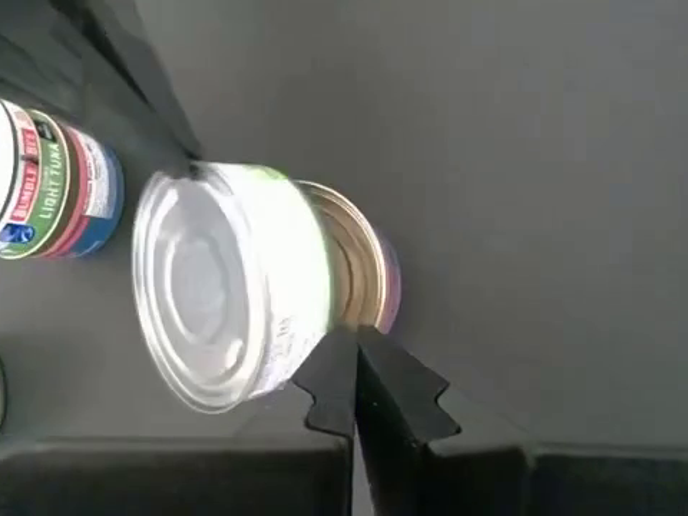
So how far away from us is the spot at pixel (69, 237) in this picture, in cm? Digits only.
25.4
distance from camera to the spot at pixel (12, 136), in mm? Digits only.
213
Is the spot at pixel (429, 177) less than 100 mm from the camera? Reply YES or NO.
NO
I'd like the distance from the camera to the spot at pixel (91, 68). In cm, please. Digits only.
12.9
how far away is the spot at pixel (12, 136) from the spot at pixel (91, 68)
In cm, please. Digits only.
12.2
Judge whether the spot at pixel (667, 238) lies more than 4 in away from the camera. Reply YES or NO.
YES
